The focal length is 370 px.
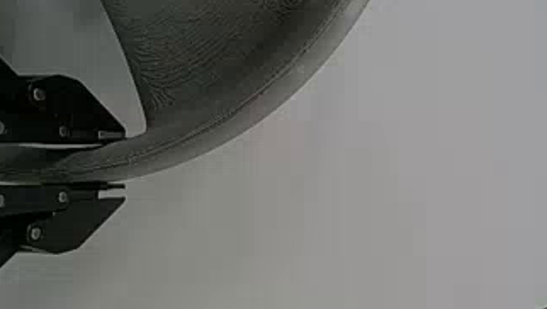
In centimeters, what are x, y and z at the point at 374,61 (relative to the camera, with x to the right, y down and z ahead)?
(6.0, -5.5, 21.8)

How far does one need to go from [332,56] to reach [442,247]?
130mm

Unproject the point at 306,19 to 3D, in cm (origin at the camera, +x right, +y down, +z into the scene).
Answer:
(1.2, -4.7, 12.9)

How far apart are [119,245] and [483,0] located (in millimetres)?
262

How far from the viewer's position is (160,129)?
0.13 meters

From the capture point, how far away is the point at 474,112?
214 mm

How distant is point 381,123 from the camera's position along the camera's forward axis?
0.711 feet

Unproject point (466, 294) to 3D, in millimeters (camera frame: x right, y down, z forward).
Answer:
(113, 83, 212)

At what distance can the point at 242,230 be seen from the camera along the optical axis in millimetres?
219

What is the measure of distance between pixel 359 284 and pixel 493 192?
95 mm

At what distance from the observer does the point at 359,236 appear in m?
0.22

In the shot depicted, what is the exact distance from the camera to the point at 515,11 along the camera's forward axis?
8.45 inches

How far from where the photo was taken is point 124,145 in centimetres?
13.1

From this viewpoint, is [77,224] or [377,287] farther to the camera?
[377,287]

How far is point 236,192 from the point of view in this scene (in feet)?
0.72

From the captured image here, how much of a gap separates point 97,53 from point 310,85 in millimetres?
131

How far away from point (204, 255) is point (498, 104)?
0.20 metres

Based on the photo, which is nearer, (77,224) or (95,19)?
(77,224)

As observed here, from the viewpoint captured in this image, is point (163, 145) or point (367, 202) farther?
point (367, 202)

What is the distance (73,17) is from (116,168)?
154 millimetres

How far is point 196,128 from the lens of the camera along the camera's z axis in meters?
0.12
